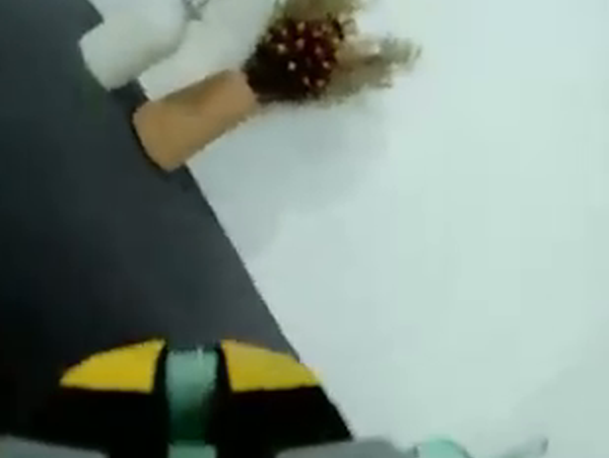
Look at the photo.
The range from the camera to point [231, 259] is 61.4 centimetres.
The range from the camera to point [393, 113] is 62.5 centimetres.
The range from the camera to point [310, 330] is 73.6 centimetres.
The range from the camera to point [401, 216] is 68.3 centimetres.
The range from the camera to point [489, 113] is 64.8 centimetres.
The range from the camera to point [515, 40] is 61.2 centimetres.
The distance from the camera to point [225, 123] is 45.8 centimetres.
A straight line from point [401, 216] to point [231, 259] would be 28.5 centimetres long.
